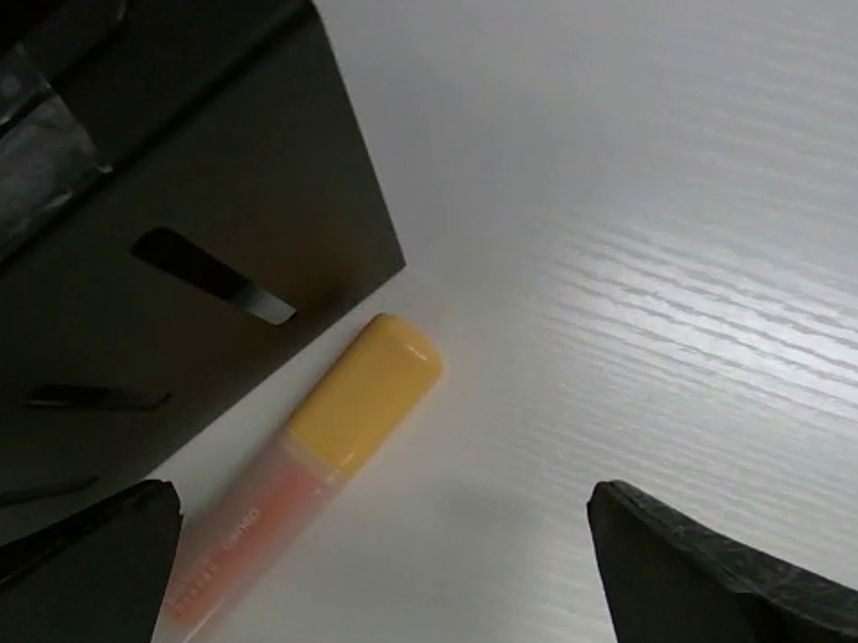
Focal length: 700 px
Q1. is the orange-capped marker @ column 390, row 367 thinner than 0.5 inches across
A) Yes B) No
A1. B) No

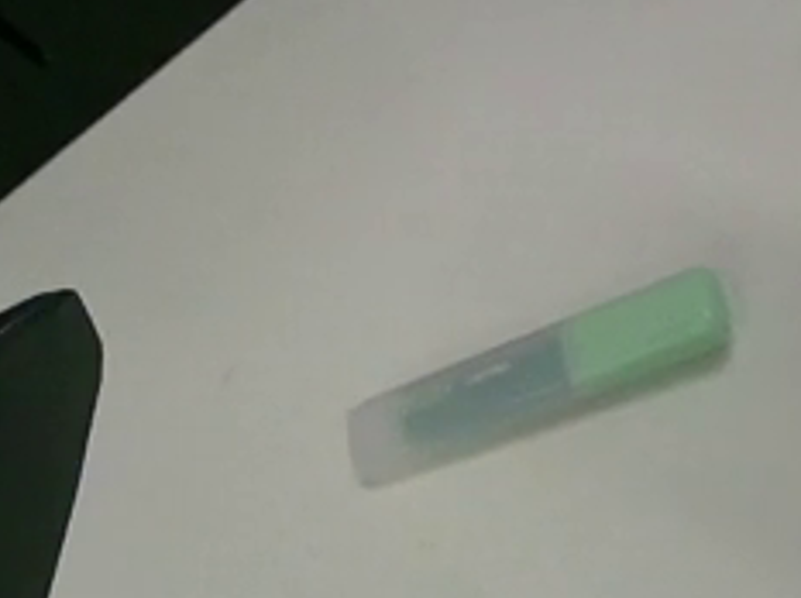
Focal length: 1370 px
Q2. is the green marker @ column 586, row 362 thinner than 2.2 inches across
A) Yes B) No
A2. A) Yes

